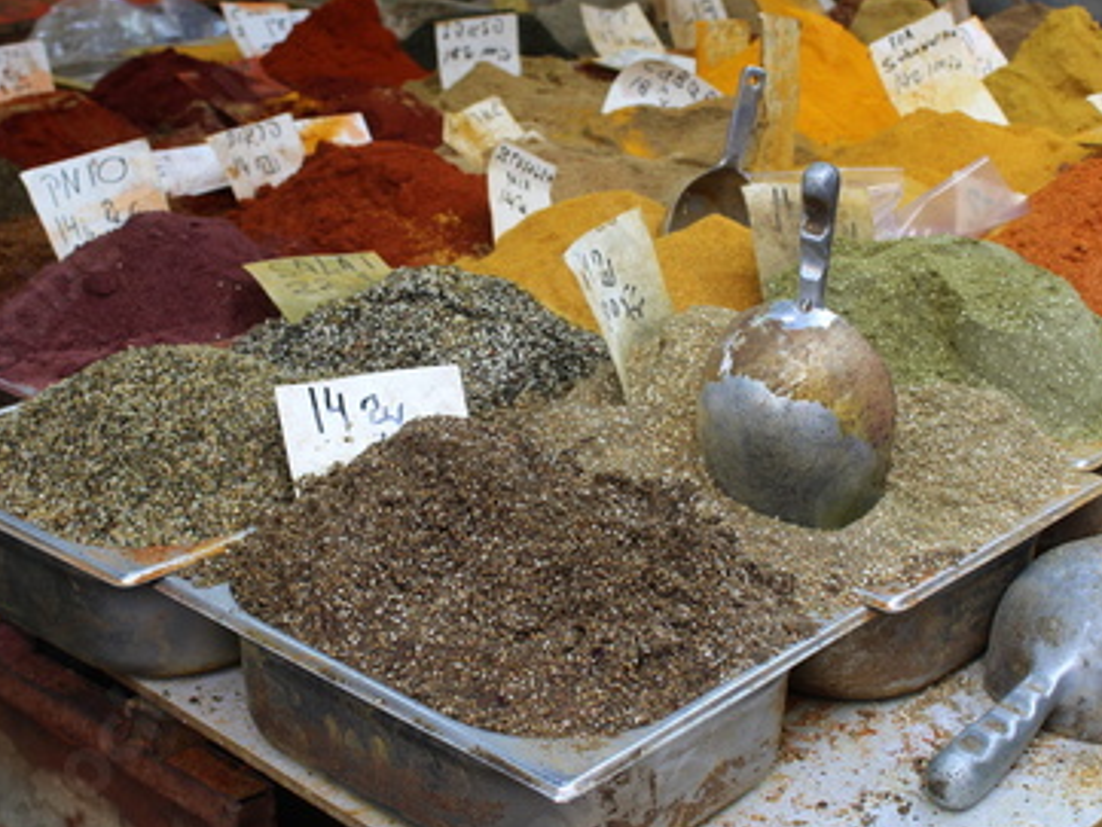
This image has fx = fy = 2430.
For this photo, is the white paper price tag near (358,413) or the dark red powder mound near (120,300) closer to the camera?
Going with the white paper price tag.

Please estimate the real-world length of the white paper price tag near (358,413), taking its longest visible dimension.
My estimate is 0.12 m.

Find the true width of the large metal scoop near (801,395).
I'd put it at 0.11 m.

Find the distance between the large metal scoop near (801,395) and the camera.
Estimated at 1.42 m.

